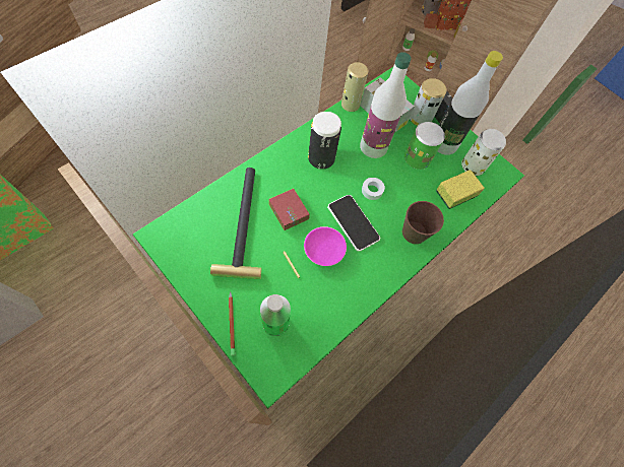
Camera distance of the phone at (354, 222)? Tell me briefly.
=> Looks like 1.020 meters.
From the box at (289, 209), how far is the can at (424, 145)? Tell me briefly.
=> About 0.367 meters, straight-line.
Give me the depth of the bottle at (468, 105). Tell me briefly.
=> Approximately 0.971 meters.
The box at (289, 209): more than 0.58 meters from the lens or not? Answer yes or no.
=> Yes
Tell me if the can at (424, 145) is farther away than the surface at (370, 59). Answer yes or no.
=> No
From the camera, how far is the surface at (289, 203)? Tell me briefly.
=> 1.008 meters, roughly.
Of the surface at (494, 150) and the surface at (80, 401), which has the smaller depth? Answer in a sentence.
=> That's the surface at (494, 150).
How far would I have to move to get from the surface at (289, 203) to the surface at (354, 97) in a straight line? Tell me briefly.
=> ~0.357 meters
